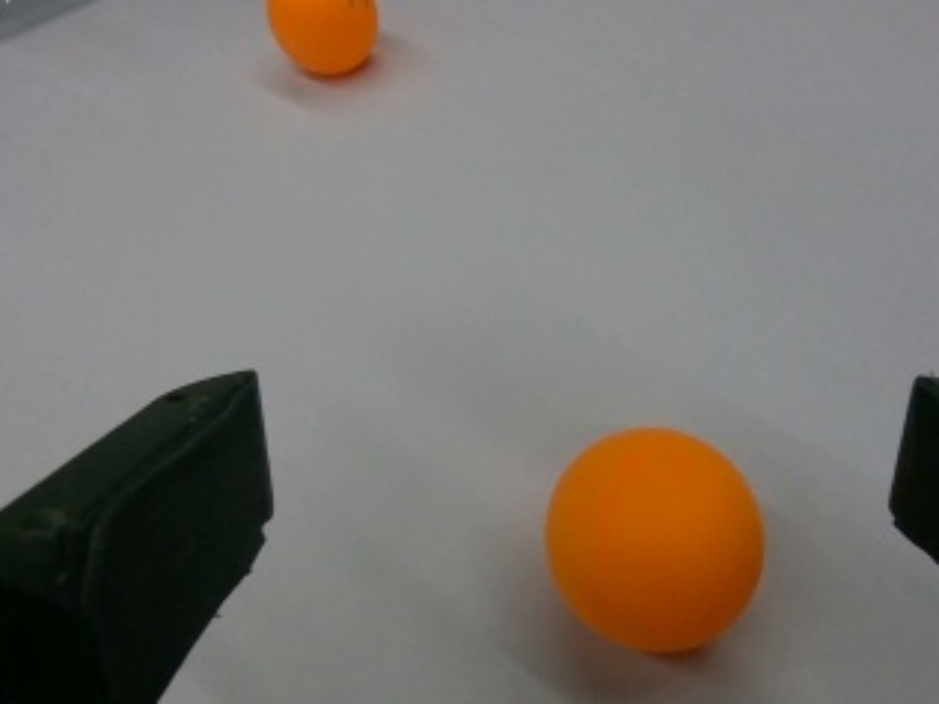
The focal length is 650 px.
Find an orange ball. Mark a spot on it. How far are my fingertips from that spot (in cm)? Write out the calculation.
Where the fingertips would meet: at (576, 393), depth: about 11.2 cm
Orange ball: at (655, 521), depth: about 10.6 cm
Forward = object depth - fingertip depth = 10.6 - 11.2 = -0.6 cm
Right of the fingertips: about 1.2 cm
Down from the fingertips: about 2.1 cm
Total distance = sqrt(forward^2 + right^2 + down^2) = sqrt((-0.6)^2 + 1.2^2 + 2.1^2) = 2.5 cm
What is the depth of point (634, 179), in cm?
21.0
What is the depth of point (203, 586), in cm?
6.9
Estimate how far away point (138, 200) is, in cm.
21.0
